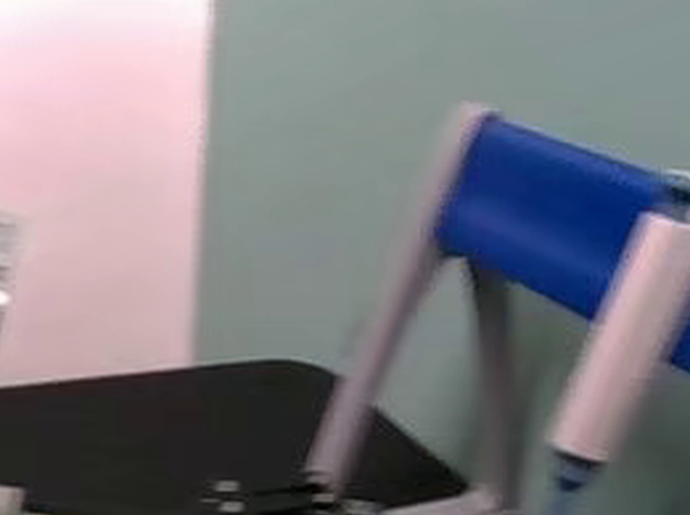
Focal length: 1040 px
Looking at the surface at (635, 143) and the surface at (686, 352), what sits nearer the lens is the surface at (686, 352).
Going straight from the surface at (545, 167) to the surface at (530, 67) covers 7 in.
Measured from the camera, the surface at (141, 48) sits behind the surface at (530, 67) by 15 in.
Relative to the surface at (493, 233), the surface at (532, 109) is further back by 5 in.
